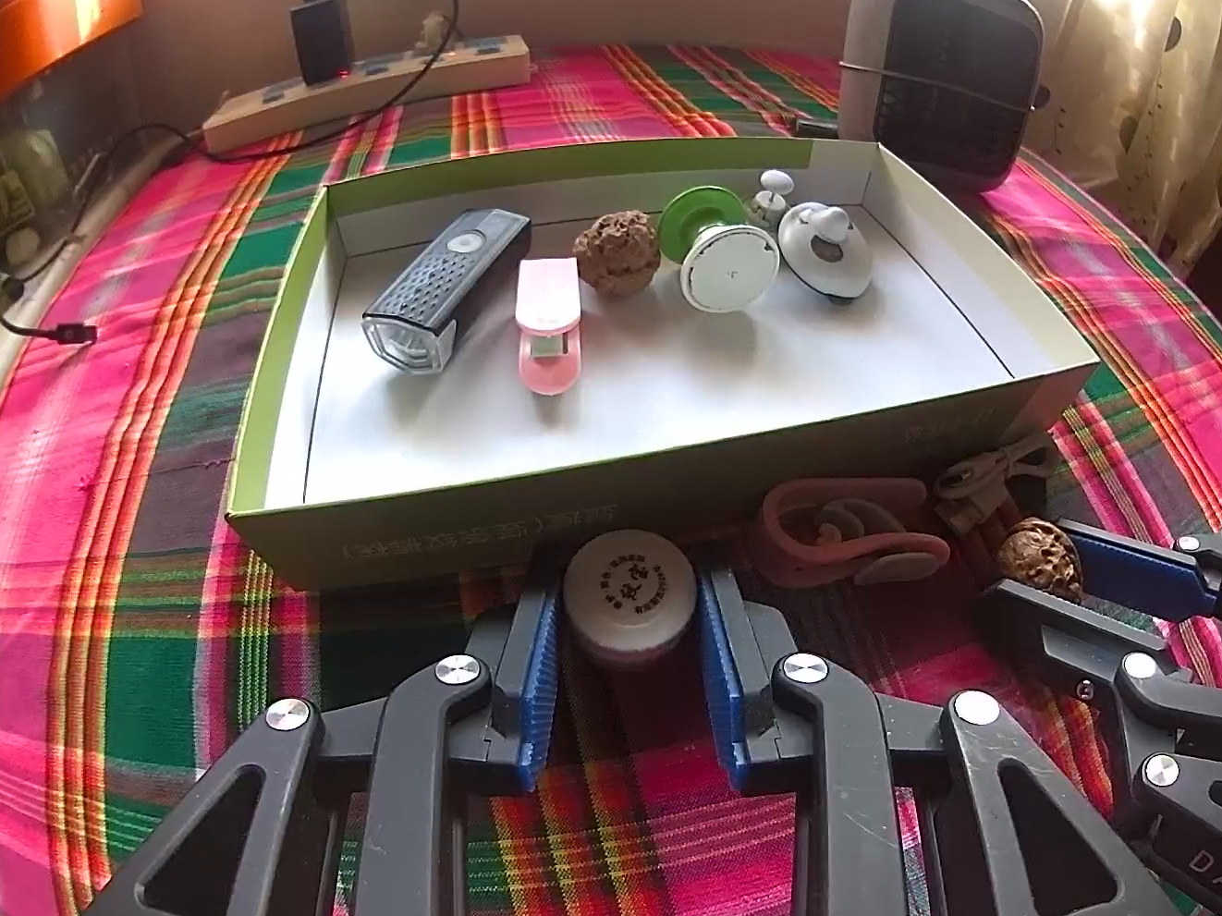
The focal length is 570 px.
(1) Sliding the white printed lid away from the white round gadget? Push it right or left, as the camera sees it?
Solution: left
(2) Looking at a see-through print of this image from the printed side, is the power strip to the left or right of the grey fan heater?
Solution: left
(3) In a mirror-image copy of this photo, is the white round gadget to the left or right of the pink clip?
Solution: left
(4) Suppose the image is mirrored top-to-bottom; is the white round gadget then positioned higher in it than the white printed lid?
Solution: no
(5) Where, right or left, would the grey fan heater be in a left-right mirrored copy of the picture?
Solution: left
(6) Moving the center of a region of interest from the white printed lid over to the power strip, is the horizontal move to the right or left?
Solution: left
